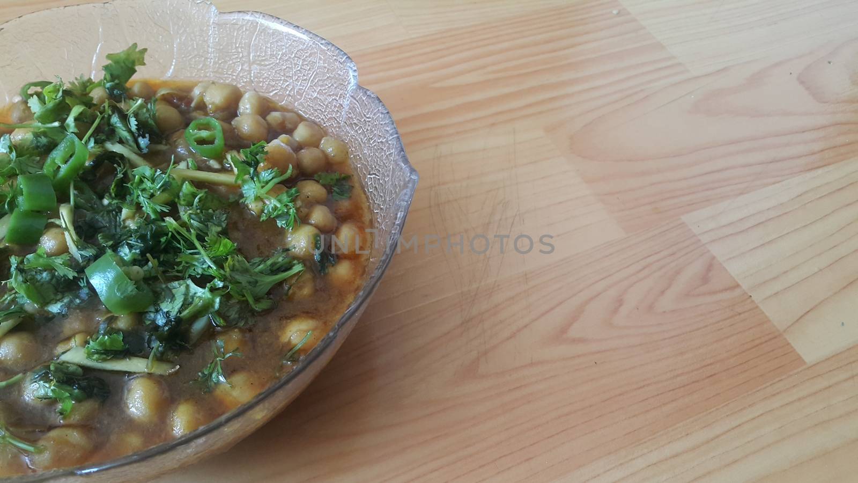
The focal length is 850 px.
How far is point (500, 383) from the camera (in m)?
0.188
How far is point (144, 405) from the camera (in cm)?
16.1
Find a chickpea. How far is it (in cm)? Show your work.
Pixel: (63, 448)
Endpoints: (30, 461), (92, 437)
Size in the image = √((92 - 30)² + (461 - 437)²) = 66 px
Physical size ≈ 1.2 cm
Distance = focal length · physical size / size in the image = 850 · 1.2 / 66 = 15.5 cm
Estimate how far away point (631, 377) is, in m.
0.191
